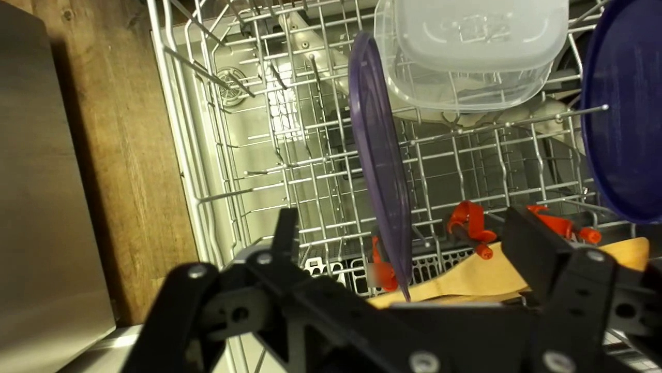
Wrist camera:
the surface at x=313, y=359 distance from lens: 10 centimeters.
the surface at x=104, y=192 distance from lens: 101 centimeters.
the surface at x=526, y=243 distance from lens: 14 centimeters.
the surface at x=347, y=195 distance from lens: 78 centimeters.
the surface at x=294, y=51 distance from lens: 76 centimeters.
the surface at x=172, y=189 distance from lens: 100 centimeters.
